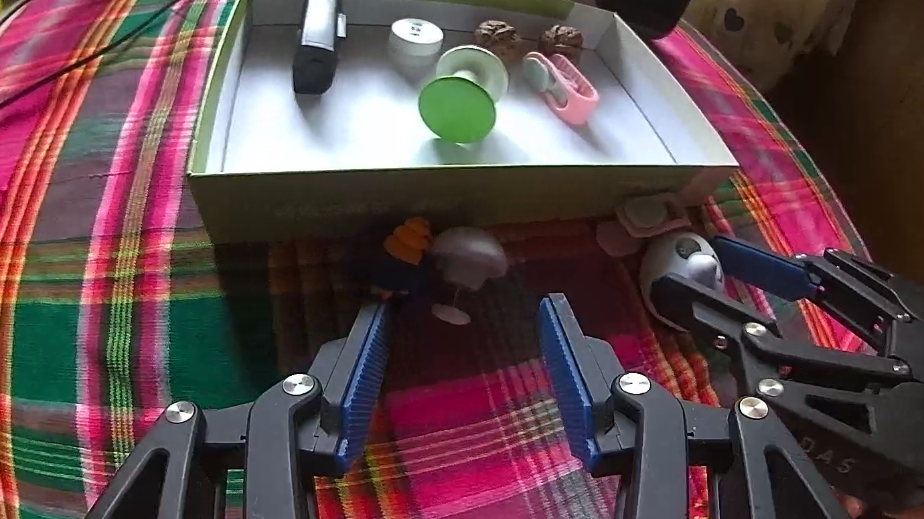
right or left: where does the white panda egg at [678, 263] have to go to get to the small blue-and-orange toy at [406, 255]? Answer: Left.
The pink clip at [566, 85] stays put; to reach it, must the small blue-and-orange toy at [406, 255] move farther from the camera or closer to it? Answer: Farther.
Imagine the robot picked up the shallow white box at [467, 182] and placed it at the pink clip at [566, 85]. Would it have moved the object closer to the camera or farther from the camera? Answer: Farther.
I need the pink clip at [566, 85] at the small blue-and-orange toy at [406, 255]. Do I move it left or right in the picture? Answer: Left.
Determine if the white panda egg at [678, 263] sits right or left of the white round tin at [417, 38] in the picture. Answer: Right.
What is the camera-frame offset (left/right, up/down, forward/back) of the white round tin at [417, 38] relative to the shallow white box at [467, 182]? Give it in centimetres. Roughly is fine. Answer: 2 centimeters to the left; 7 centimeters up; 6 centimeters forward.
